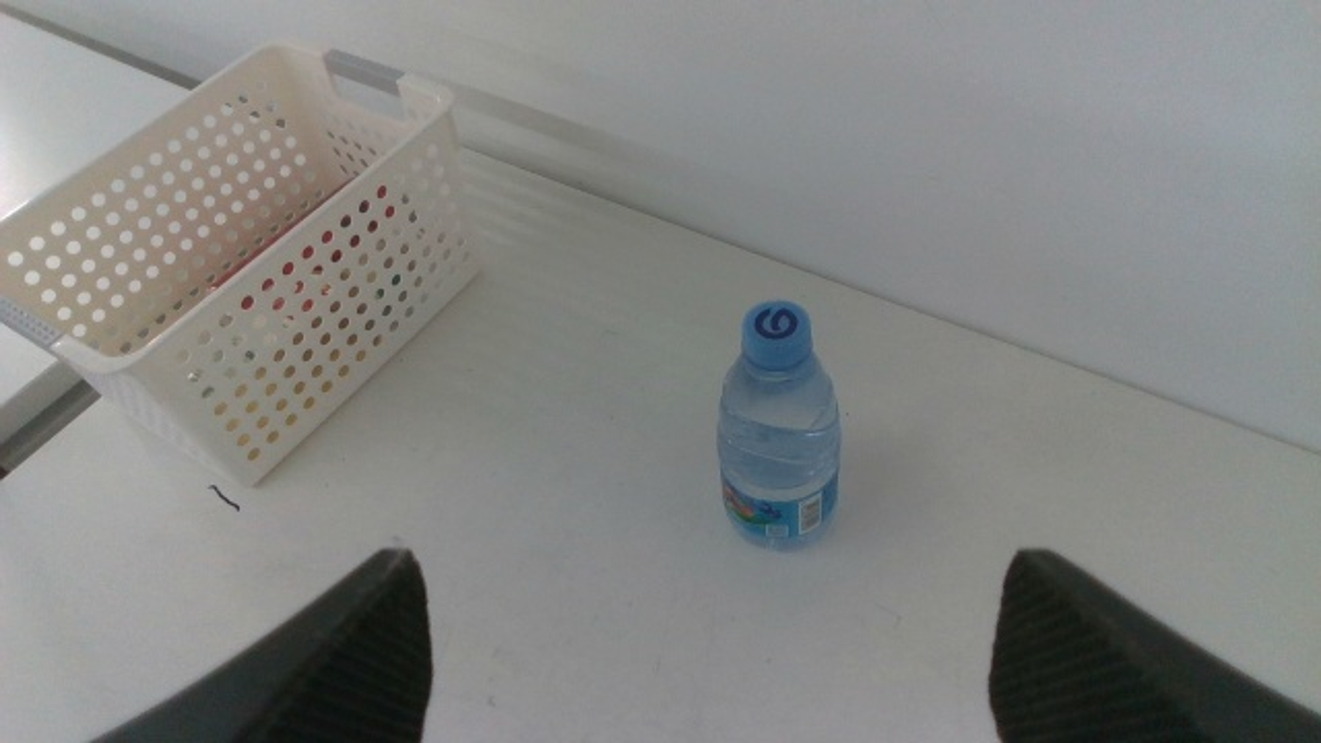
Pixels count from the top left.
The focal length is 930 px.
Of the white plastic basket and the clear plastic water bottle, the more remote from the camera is the white plastic basket.
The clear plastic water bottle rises 175 mm from the work surface.
